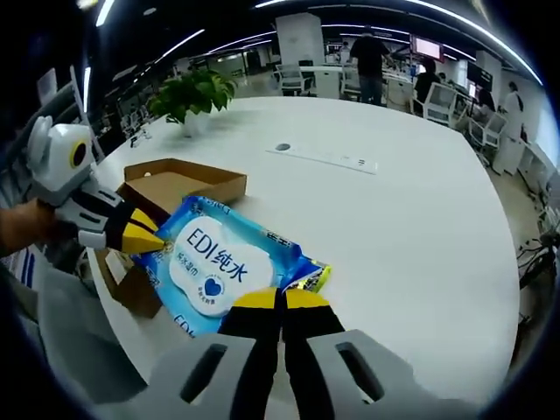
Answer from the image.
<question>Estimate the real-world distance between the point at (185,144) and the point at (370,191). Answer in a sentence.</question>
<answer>distance from the point at (185,144) to the point at (370,191) is roughly 0.686 meters</answer>
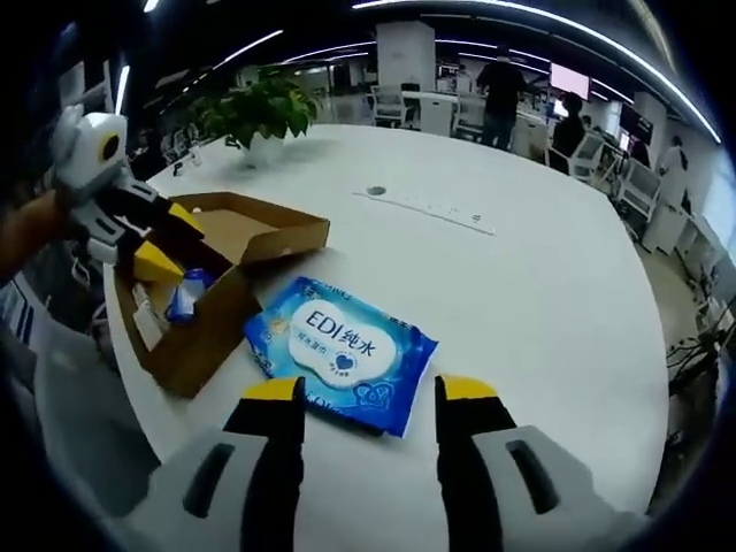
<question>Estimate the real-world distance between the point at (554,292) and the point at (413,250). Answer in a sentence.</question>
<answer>distance from the point at (554,292) to the point at (413,250) is roughly 0.233 meters</answer>
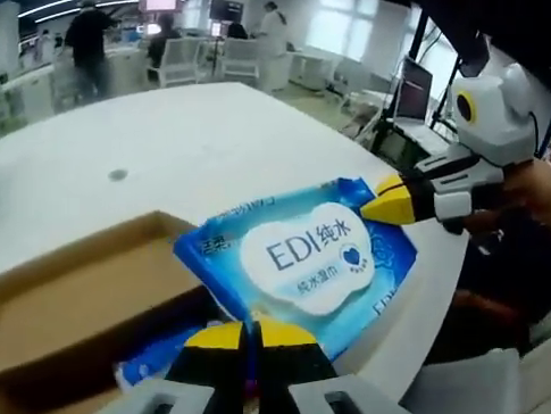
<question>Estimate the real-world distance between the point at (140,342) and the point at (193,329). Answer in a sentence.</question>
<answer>distance from the point at (140,342) to the point at (193,329) is roughly 0.056 meters</answer>
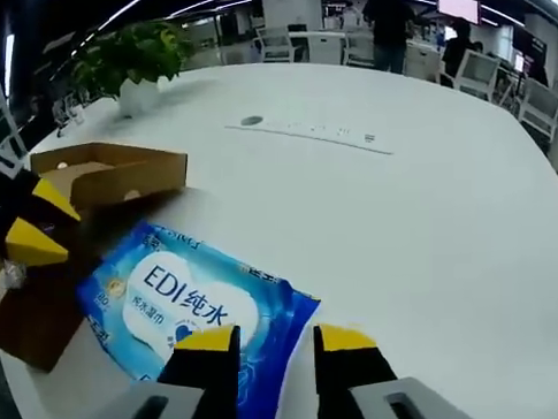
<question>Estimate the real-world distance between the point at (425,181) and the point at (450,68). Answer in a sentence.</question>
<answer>distance from the point at (425,181) to the point at (450,68) is roughly 2.259 meters</answer>
